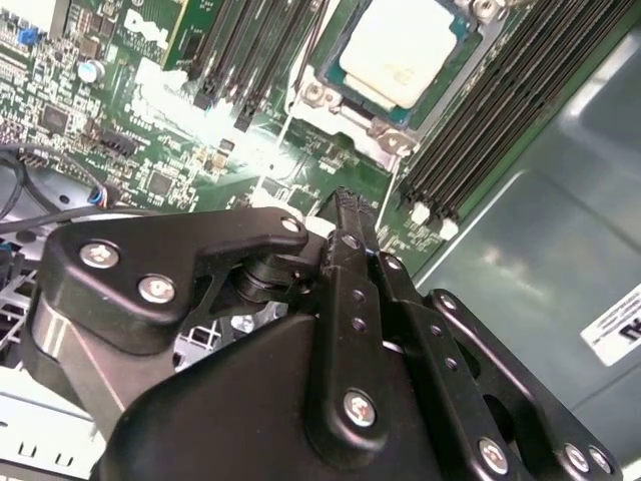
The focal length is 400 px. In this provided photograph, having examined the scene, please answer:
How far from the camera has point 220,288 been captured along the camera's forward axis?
0.106 m

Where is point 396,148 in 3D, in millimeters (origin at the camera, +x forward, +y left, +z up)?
(206, -40, 46)

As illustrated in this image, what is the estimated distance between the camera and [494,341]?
0.359ft

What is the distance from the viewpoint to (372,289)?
0.326 ft

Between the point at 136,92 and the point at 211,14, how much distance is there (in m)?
0.057

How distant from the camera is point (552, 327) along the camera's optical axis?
0.157 metres

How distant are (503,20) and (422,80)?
4.4cm

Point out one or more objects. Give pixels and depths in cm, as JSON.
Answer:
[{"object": "cpu cover", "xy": [353, 119], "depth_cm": 19.5}]

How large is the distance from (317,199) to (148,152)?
0.310ft

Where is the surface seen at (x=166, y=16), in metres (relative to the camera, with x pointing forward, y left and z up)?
(0.177, 0.068, 0.100)

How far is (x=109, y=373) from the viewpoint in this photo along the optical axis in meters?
0.062

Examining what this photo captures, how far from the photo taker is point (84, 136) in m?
0.203

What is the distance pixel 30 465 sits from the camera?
0.715ft

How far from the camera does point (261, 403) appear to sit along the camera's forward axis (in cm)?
6.3

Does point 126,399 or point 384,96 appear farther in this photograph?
point 384,96

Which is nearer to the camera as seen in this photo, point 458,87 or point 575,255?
point 575,255

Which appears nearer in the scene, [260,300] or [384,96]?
[260,300]

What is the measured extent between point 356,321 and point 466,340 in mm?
41
